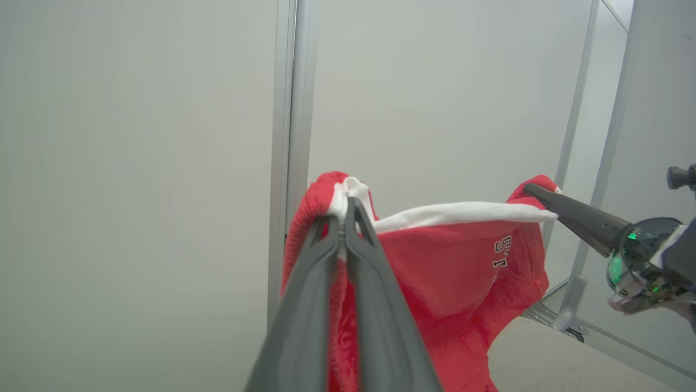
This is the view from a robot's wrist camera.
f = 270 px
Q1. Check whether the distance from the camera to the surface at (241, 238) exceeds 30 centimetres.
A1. Yes.

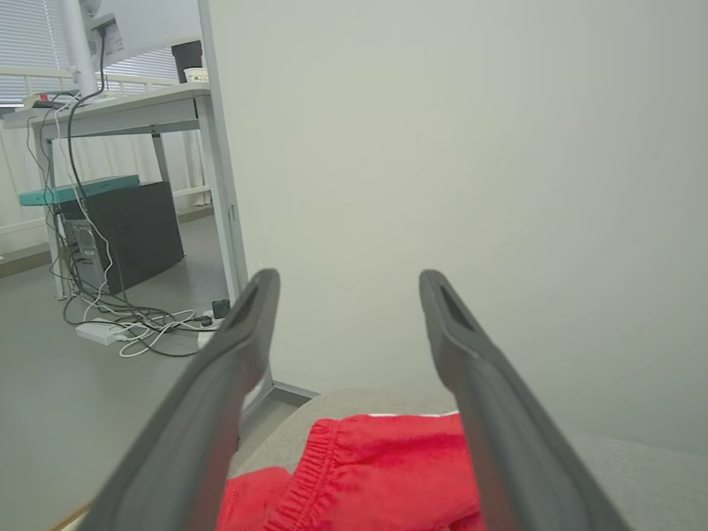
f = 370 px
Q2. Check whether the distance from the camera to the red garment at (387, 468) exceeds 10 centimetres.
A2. Yes.

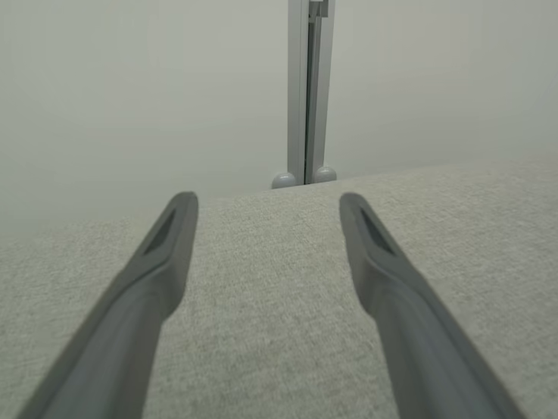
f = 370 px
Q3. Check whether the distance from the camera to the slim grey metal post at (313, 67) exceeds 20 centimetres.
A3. Yes.

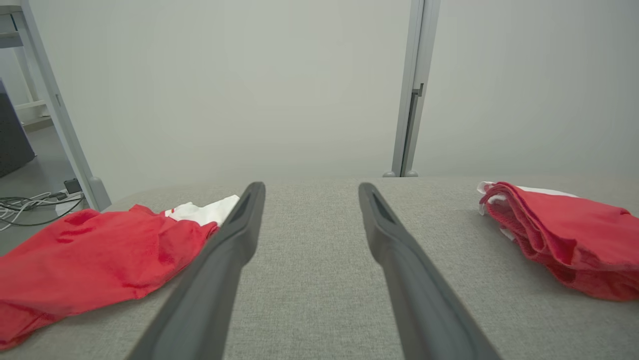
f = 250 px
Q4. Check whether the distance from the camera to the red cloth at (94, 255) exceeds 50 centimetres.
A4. No.

